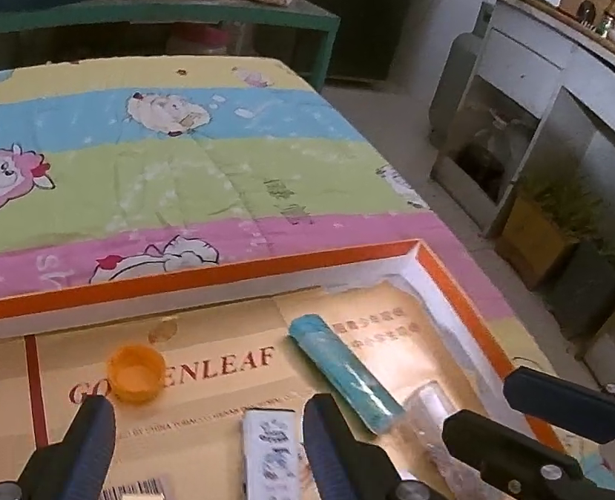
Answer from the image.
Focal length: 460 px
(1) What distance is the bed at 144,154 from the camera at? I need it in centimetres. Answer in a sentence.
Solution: From the viewpoint of this photo, the bed at 144,154 is 37.1 cm away.
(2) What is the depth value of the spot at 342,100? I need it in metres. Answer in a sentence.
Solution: In camera coordinates, the spot at 342,100 has a depth of 2.006 m.
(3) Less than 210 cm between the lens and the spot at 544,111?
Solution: Yep
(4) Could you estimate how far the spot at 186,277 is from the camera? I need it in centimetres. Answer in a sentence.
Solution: The depth of the spot at 186,277 is 24.1 cm.
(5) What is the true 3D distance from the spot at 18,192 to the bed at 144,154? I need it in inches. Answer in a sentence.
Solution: The spot at 18,192 and the bed at 144,154 are 4.5 in apart.
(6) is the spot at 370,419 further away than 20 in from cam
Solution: Nope
